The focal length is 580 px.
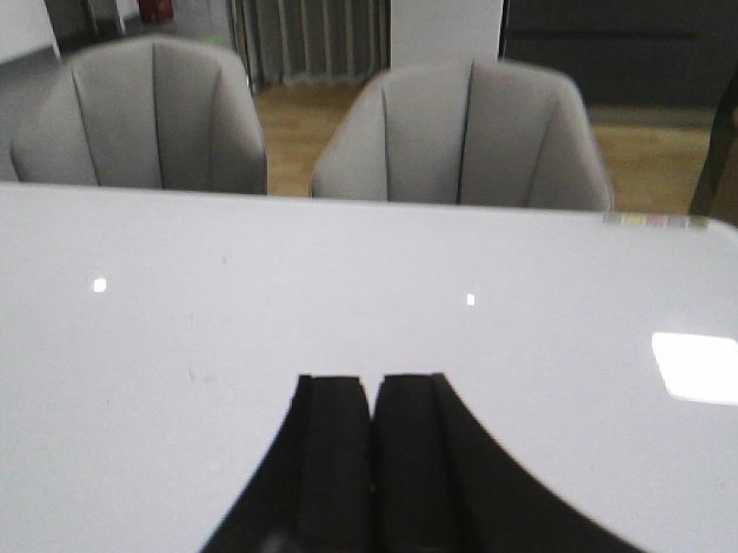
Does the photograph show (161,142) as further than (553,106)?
Yes

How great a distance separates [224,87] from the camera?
1090mm

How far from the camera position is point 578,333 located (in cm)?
62.4

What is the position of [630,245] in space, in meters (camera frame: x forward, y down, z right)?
(0.771, -0.041, 0.344)

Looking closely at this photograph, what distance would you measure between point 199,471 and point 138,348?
18.2 centimetres

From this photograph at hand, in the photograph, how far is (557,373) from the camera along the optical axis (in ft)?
1.89

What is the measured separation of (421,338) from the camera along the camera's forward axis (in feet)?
2.03

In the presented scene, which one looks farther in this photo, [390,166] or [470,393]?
[390,166]

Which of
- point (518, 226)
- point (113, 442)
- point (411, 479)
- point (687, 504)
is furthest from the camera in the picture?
point (518, 226)

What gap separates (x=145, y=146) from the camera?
3.860ft

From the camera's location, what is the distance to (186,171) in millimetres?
1175

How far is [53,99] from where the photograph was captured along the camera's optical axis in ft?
3.60

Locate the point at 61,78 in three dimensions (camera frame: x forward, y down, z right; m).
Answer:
(1.111, -0.383, -0.592)

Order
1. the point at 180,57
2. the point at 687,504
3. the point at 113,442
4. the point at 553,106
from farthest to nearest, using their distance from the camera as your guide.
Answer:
the point at 180,57, the point at 553,106, the point at 113,442, the point at 687,504

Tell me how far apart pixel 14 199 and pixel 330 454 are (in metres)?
0.98

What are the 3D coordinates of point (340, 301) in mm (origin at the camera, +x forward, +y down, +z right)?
(674, 29, -33)

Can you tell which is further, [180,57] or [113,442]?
[180,57]

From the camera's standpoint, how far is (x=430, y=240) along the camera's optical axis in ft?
2.58

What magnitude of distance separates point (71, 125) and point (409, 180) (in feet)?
2.19

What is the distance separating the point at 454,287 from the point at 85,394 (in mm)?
410

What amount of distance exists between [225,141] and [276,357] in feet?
2.04

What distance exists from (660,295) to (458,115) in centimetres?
46.4

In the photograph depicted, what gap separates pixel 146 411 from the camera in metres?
0.54
